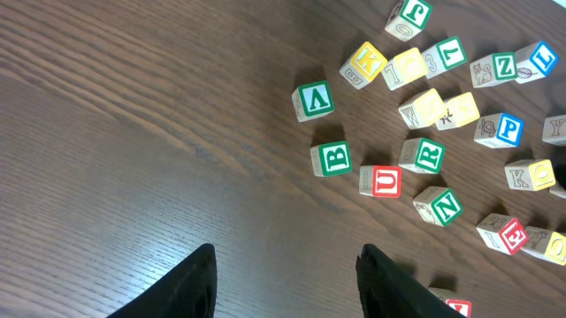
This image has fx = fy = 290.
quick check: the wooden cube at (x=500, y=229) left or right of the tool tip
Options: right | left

right

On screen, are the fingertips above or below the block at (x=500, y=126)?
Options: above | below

below

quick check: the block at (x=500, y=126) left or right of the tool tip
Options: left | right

right

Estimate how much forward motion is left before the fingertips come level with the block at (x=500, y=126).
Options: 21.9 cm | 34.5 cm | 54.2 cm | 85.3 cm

21.9 cm

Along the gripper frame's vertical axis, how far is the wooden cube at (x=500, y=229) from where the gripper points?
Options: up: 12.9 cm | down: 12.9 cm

down: 12.9 cm

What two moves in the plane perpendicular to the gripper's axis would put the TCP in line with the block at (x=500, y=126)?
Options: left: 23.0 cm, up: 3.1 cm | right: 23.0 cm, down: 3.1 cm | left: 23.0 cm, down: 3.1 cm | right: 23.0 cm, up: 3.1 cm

right: 23.0 cm, down: 3.1 cm

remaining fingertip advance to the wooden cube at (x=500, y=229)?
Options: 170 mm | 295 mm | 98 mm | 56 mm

170 mm

